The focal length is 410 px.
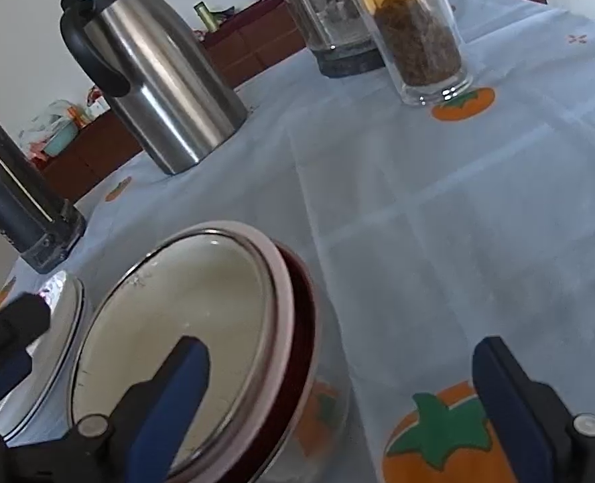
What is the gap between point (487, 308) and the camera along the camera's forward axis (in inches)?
6.15

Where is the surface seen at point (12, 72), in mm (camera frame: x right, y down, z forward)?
(-1999, -1134, 2147)

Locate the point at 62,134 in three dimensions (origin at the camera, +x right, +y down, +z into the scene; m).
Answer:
(-1.509, -0.664, 2.245)

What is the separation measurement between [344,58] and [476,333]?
1.099ft

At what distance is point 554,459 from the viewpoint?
0.190 ft

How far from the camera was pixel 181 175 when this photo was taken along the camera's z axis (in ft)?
1.487

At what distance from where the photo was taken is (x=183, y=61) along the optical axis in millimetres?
404

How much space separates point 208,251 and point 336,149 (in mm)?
174

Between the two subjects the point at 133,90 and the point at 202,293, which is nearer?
the point at 202,293

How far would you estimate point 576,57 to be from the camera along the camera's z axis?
0.767ft

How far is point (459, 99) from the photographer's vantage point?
271 mm

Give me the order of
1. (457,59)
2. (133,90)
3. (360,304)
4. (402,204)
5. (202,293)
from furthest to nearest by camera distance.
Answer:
(133,90) > (457,59) > (402,204) > (360,304) > (202,293)

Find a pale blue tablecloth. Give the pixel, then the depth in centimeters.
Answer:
(585, 205), 15.8 centimeters

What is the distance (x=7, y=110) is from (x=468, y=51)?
10.191 feet

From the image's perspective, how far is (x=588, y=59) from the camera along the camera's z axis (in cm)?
22.4

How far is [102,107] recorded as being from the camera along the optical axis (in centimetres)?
218.4

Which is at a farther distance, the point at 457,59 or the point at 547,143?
the point at 457,59

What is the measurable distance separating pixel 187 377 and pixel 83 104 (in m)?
2.846
